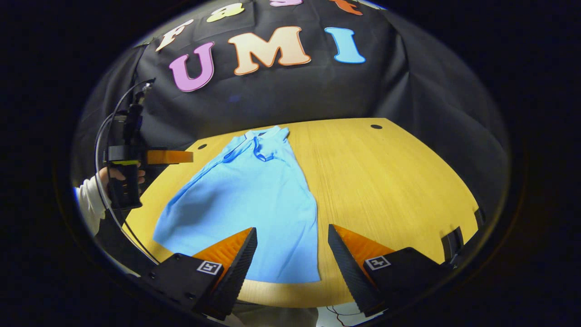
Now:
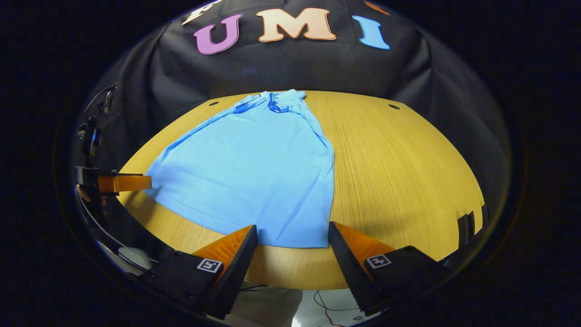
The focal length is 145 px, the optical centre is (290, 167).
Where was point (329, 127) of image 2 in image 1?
[312, 174]
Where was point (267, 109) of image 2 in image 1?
[253, 157]
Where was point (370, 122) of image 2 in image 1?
[352, 158]
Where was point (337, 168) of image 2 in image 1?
[319, 221]
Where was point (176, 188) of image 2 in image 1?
[188, 244]
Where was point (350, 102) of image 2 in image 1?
[332, 133]
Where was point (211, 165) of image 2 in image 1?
[213, 224]
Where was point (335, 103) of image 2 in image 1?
[317, 138]
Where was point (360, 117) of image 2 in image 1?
[342, 153]
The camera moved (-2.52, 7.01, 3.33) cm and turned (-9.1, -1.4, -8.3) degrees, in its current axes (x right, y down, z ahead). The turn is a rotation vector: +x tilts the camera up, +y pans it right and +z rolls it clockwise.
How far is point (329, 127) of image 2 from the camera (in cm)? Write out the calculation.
Match in image 1: (312, 174)
Lens distortion: too large to triangulate
Depth by eye ≈ 29.6 cm
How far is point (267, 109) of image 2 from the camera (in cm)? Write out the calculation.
Match in image 1: (253, 157)
Lens distortion: too large to triangulate
Depth by eye ≈ 40.7 cm
